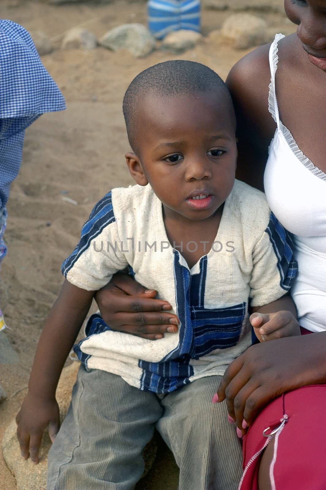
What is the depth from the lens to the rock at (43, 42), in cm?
655.1
